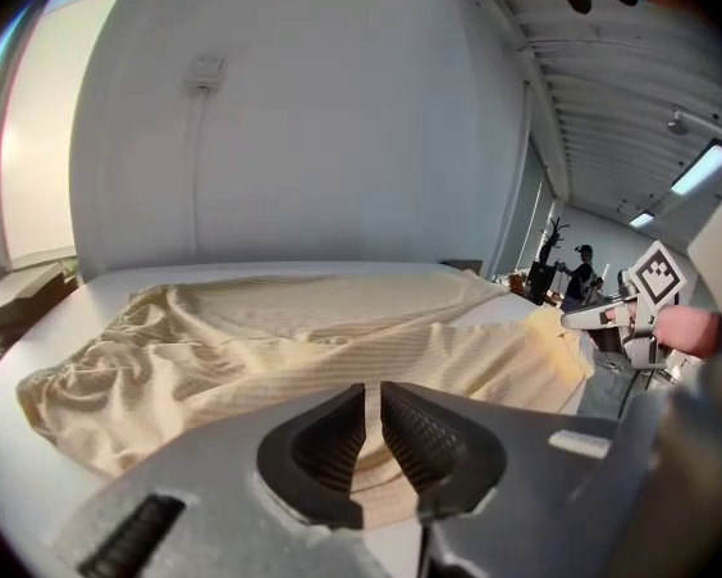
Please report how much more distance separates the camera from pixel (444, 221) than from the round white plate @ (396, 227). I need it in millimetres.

The camera can't see the round white plate from here.

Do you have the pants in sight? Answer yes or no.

Yes

